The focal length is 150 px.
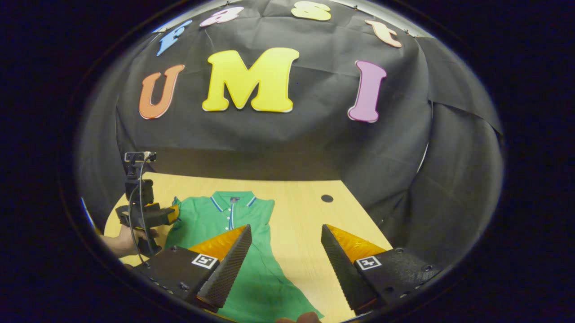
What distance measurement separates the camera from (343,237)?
0.11 meters

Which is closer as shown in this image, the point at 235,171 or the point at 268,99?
the point at 268,99

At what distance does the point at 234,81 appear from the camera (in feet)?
1.35

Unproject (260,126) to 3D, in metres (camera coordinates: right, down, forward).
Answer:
(-0.101, -0.162, 0.500)

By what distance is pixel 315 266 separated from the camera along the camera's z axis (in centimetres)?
28.5

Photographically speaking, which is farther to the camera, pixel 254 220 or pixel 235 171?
pixel 235 171

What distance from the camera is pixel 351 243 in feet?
0.31

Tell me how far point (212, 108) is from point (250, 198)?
1.363ft

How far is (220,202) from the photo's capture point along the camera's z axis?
46.5 centimetres

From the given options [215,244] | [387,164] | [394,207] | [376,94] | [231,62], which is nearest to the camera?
[215,244]

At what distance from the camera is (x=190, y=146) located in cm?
49.5

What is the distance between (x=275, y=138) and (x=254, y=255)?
0.44 m

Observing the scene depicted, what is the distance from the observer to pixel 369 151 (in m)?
0.59

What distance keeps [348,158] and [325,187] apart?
18.7 centimetres

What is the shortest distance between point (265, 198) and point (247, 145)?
24.4 cm

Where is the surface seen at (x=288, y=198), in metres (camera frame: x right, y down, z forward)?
(-0.001, 0.150, 0.551)

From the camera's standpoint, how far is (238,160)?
1.853ft

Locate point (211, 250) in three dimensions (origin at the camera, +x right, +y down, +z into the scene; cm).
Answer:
(-6.1, 7.7, 8.2)

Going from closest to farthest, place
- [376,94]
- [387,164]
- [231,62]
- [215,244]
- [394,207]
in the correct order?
[215,244]
[231,62]
[376,94]
[387,164]
[394,207]

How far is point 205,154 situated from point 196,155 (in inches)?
1.82

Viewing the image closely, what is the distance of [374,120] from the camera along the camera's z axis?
1.665ft

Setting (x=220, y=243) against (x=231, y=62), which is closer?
(x=220, y=243)

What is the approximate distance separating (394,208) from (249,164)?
869mm
